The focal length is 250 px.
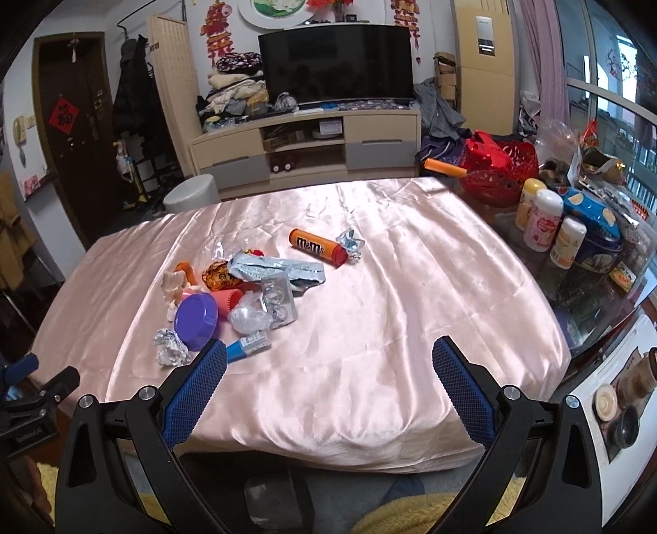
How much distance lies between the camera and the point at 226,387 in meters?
0.233

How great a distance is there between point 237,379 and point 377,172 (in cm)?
157.1

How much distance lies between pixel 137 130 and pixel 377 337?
234.7 cm

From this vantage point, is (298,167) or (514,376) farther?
(298,167)

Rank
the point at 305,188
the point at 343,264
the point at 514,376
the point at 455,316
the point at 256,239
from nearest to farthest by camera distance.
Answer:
the point at 514,376, the point at 455,316, the point at 343,264, the point at 256,239, the point at 305,188

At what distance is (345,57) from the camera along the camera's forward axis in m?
1.322

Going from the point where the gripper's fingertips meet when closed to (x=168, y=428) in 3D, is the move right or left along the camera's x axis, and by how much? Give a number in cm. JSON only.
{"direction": "left", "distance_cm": 5.1}

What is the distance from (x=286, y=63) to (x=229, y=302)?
1821 mm

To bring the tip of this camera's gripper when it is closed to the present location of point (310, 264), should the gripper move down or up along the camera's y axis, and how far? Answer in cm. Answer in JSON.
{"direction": "up", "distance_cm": 4.5}

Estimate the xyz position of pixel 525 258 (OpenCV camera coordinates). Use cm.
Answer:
(33.7, -2.0, 33.5)

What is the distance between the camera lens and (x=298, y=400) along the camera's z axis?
0.220m

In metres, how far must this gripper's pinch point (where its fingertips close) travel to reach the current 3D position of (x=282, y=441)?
0.142

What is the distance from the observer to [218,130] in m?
1.378

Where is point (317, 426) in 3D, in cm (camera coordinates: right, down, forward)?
(-0.9, 14.1, 19.9)

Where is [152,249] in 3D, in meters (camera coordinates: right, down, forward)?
(-0.389, -0.045, 0.462)

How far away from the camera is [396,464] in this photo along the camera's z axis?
0.263m

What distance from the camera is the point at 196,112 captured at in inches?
55.16

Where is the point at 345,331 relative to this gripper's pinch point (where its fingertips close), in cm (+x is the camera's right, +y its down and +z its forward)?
(1.9, 3.2, 14.8)

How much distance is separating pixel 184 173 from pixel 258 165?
20.74 inches

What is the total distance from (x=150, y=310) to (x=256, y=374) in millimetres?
225

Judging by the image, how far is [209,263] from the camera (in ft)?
1.315

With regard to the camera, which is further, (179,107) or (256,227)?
(179,107)

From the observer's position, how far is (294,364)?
0.827 ft

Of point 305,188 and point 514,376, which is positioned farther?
point 305,188

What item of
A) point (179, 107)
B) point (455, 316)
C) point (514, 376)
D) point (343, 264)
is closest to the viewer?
point (514, 376)

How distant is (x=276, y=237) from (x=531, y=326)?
0.416 meters

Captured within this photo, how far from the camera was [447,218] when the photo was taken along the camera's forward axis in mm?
422
